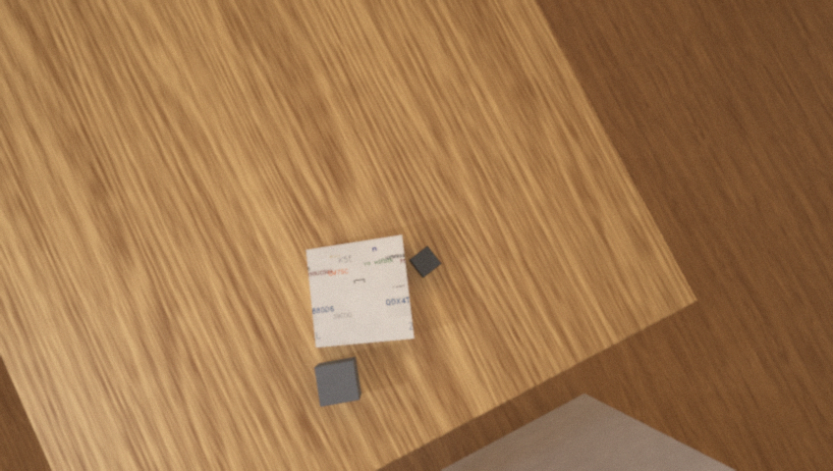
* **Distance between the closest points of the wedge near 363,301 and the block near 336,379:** 0.017 m
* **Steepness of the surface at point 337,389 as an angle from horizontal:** 0°
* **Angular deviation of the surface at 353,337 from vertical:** 67°
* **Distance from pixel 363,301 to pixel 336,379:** 0.097 m
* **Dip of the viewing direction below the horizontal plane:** 84°
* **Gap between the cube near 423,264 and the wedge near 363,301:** 0.006 m
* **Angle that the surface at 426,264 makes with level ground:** 0°
